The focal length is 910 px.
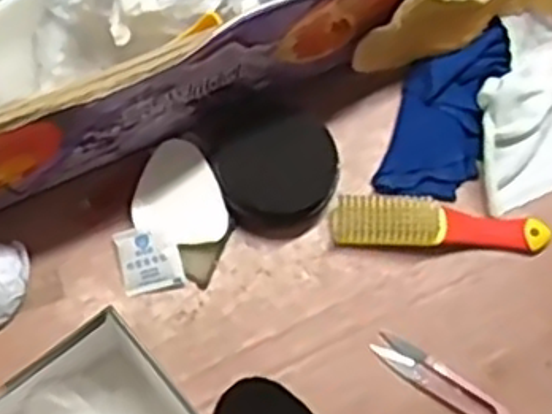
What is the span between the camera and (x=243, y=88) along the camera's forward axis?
66.9cm

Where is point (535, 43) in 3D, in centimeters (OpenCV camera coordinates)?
(20.3, -12.8, 74.3)

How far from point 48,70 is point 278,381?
0.903 feet

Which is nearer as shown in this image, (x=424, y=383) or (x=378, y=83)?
(x=424, y=383)

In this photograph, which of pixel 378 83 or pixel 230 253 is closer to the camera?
pixel 230 253

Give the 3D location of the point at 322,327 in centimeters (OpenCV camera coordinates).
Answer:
(3.3, 8.6, 65.6)

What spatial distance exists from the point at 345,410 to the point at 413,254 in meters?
0.13

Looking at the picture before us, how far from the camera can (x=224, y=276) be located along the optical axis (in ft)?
2.17

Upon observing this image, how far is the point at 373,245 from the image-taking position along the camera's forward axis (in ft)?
2.23

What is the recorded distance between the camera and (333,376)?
0.64 metres

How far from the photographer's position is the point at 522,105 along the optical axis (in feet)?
2.30

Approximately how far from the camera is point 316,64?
69.5cm

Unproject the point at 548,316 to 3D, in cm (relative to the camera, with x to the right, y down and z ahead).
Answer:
(19.5, 7.9, 67.8)

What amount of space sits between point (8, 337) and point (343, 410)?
238 mm

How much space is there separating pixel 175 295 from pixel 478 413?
0.738 ft

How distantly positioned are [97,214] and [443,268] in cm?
25.6

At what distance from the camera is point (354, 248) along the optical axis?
26.93 inches

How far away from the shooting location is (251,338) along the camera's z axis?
653 millimetres

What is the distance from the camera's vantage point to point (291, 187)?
2.166ft

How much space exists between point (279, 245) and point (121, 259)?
11.8 cm
